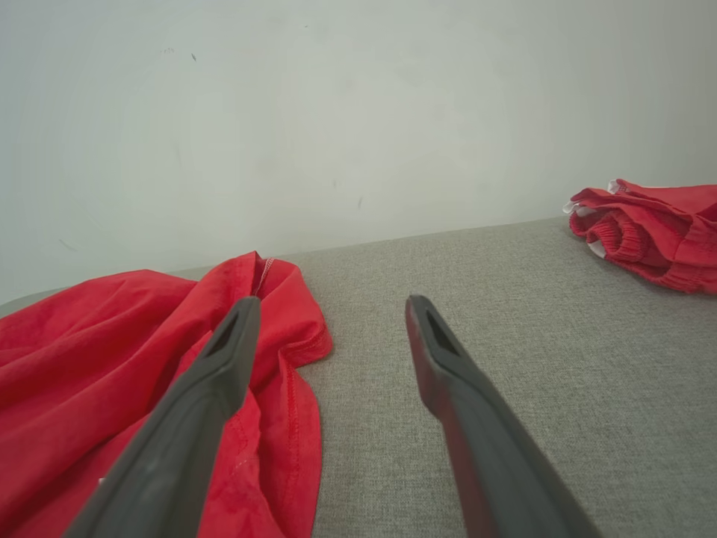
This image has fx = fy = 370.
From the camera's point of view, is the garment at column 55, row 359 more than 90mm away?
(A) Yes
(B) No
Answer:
(A)
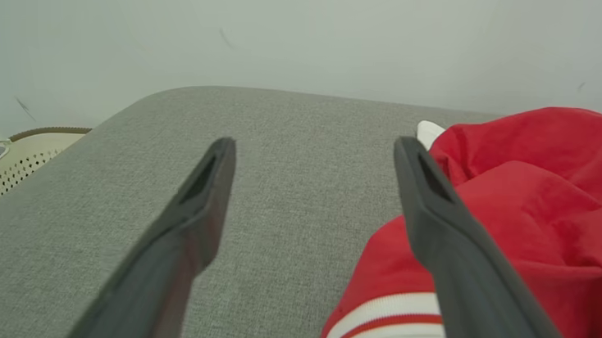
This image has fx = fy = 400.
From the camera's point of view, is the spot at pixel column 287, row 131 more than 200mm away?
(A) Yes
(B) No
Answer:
(A)
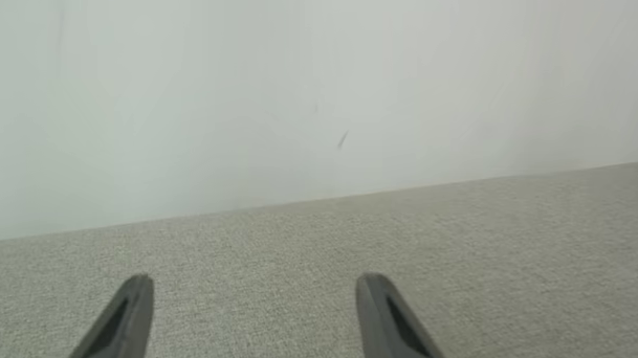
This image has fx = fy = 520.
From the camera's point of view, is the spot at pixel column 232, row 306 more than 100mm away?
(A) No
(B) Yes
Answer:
(B)
